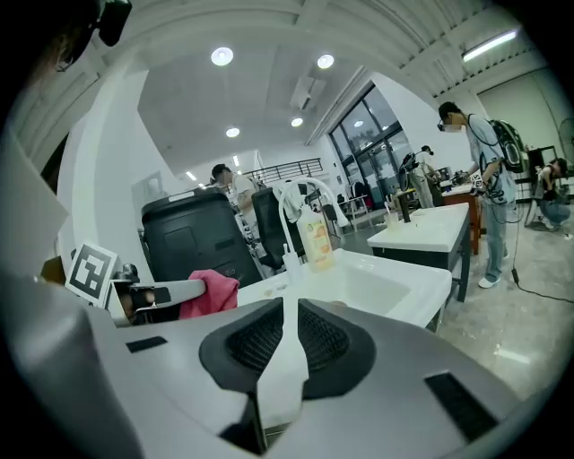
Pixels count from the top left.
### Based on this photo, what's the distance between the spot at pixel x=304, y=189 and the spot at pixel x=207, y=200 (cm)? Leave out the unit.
73.9

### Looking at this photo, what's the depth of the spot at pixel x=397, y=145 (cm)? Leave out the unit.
327.9

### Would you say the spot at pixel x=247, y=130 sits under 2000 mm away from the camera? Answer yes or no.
no

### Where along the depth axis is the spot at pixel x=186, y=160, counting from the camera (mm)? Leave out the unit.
4282

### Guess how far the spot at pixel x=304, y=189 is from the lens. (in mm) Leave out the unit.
1102

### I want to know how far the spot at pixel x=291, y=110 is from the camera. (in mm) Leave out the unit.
4490

